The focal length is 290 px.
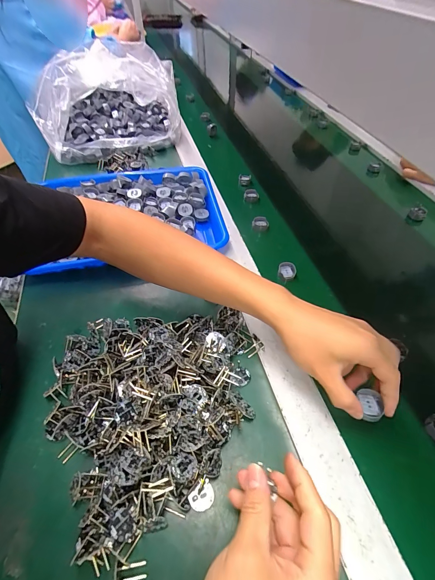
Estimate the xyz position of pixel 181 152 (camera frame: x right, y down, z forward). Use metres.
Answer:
(-0.088, -0.332, 0.710)

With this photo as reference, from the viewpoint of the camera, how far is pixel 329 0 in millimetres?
783

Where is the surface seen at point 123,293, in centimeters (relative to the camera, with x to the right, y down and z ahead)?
(-13.7, 0.6, 42.3)

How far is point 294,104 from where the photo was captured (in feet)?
3.284

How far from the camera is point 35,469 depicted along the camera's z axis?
0.918 ft

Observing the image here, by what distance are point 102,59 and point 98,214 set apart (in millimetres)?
665

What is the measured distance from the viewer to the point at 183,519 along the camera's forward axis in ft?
0.847

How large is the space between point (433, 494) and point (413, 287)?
0.842 metres

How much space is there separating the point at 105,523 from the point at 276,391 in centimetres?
20.1

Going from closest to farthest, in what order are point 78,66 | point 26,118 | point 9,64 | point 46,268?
point 46,268 < point 78,66 < point 9,64 < point 26,118

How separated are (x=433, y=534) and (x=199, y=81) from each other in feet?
5.559

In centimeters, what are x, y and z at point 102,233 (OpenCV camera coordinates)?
(-12.5, -6.2, 32.0)

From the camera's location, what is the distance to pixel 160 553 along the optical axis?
0.244 m

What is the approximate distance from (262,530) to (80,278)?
1.272 feet

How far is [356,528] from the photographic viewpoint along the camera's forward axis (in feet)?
0.836

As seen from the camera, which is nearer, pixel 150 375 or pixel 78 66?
pixel 150 375

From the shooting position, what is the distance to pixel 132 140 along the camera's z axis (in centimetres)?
63.1

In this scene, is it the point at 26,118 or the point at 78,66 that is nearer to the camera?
the point at 78,66

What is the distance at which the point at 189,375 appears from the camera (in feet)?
1.038

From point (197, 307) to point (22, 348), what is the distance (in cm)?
22.3

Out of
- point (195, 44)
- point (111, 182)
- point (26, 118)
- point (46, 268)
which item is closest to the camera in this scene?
point (46, 268)

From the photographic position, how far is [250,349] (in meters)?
0.366
